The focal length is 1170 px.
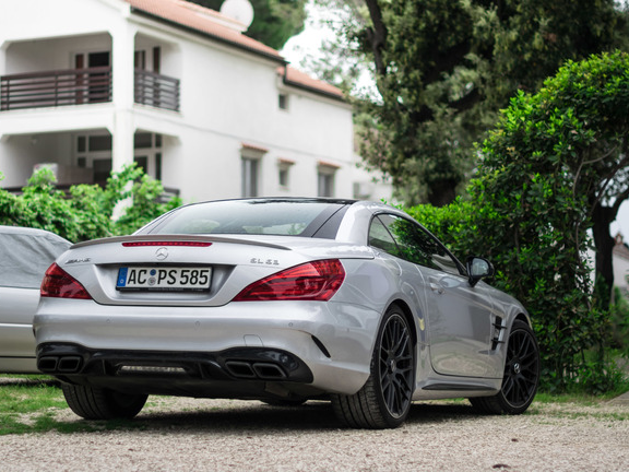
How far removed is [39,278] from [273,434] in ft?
17.0

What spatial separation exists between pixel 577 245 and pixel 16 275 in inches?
213

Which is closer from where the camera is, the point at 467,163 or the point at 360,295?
the point at 360,295

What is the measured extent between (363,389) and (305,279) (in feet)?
2.78

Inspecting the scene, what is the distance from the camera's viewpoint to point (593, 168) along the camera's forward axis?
11476 mm

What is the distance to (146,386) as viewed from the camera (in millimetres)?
7023

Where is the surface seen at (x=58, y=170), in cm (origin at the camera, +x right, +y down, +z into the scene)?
(-773, -196, 3534)

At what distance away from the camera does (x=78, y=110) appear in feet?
110

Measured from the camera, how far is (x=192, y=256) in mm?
6760

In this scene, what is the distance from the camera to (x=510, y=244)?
1124 centimetres

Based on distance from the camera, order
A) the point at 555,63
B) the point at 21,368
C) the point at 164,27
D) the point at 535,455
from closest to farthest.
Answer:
the point at 535,455 < the point at 21,368 < the point at 555,63 < the point at 164,27

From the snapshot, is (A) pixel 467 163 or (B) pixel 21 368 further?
(A) pixel 467 163

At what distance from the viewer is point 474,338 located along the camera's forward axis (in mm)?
8651

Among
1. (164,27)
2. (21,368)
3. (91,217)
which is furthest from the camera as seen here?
(164,27)

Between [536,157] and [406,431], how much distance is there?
4247mm

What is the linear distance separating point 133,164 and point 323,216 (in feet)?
45.6

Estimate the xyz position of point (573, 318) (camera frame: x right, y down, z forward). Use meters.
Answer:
(2.41, 0.76, 10.90)

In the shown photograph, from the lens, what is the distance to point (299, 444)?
6.47 m

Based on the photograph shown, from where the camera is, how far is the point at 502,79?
23799 millimetres

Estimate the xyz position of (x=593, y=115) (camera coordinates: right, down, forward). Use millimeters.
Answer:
(2570, -1111, 10819)

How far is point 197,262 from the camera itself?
265 inches

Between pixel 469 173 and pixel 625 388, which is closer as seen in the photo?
pixel 625 388

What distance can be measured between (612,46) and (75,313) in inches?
733
